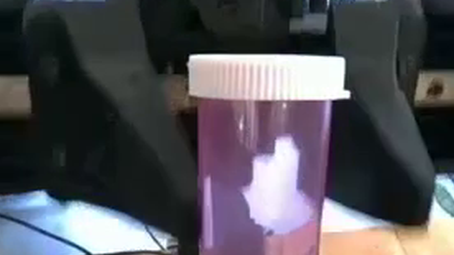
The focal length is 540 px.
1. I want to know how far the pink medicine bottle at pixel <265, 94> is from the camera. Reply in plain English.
The camera is 3.2 inches from the pink medicine bottle at pixel <265, 94>.
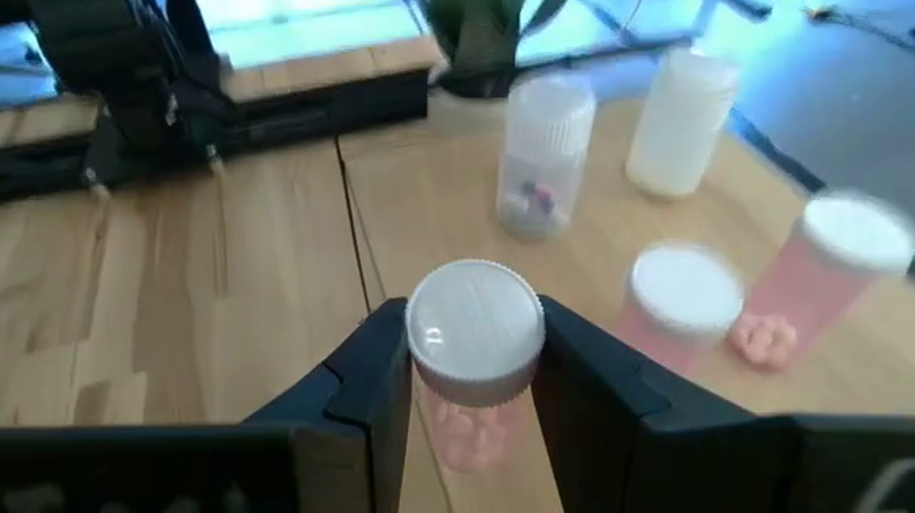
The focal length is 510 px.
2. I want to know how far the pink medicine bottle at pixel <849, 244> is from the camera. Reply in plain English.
The camera is 5.3 inches from the pink medicine bottle at pixel <849, 244>.
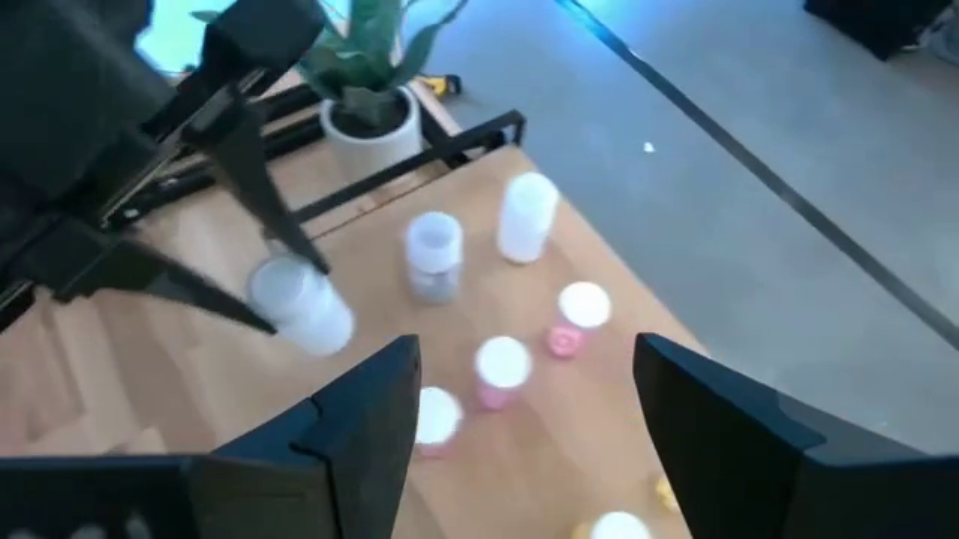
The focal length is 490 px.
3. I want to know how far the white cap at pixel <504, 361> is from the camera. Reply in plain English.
The camera is 9.5 inches from the white cap at pixel <504, 361>.
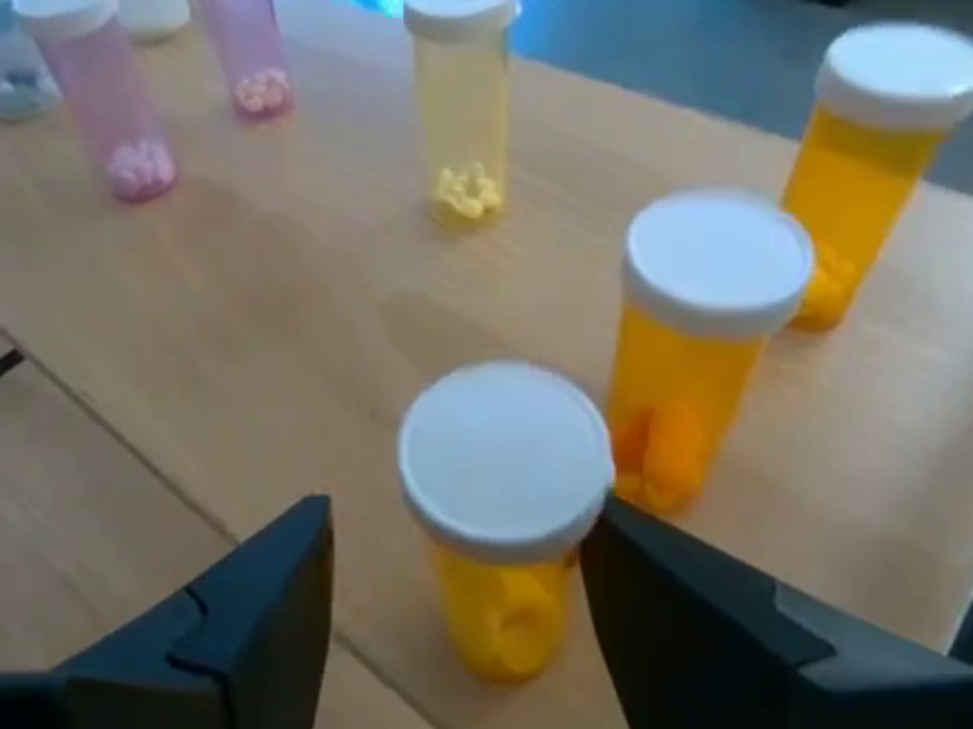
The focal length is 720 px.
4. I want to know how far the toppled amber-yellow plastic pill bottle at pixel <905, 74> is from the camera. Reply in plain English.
The camera is 5.0 inches from the toppled amber-yellow plastic pill bottle at pixel <905, 74>.
